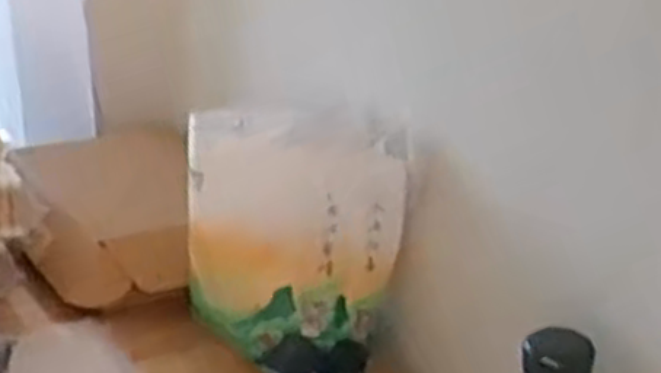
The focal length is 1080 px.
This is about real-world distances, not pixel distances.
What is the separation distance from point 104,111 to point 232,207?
51.3cm

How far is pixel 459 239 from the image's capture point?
89.2 centimetres

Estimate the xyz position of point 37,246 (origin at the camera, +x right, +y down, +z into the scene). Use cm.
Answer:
(-32.3, 6.6, 116.9)

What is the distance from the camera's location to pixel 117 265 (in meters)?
1.097

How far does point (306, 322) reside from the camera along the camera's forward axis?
956 millimetres

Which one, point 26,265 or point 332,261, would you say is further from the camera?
point 26,265

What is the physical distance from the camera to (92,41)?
56.11 inches

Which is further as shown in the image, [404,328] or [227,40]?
[227,40]

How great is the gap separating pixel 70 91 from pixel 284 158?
0.626 metres

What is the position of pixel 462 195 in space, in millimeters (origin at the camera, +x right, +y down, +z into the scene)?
(107, 8, 882)

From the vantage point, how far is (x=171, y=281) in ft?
3.513

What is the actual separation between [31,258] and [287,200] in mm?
368

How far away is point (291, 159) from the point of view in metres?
0.951

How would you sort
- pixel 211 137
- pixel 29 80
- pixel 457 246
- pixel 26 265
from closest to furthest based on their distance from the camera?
pixel 457 246
pixel 211 137
pixel 26 265
pixel 29 80

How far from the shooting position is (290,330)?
95.7cm

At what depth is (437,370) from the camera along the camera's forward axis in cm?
94.2

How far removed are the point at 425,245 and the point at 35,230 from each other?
47.8 cm

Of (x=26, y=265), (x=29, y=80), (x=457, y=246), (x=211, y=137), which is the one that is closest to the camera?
(x=457, y=246)

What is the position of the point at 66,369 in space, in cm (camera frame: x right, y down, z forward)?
(-26.1, 18.0, 104.5)

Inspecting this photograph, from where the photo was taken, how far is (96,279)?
3.639 ft

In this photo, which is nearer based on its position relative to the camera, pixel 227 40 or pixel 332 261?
pixel 332 261

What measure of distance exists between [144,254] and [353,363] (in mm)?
262

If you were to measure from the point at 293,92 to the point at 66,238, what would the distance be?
0.945 ft
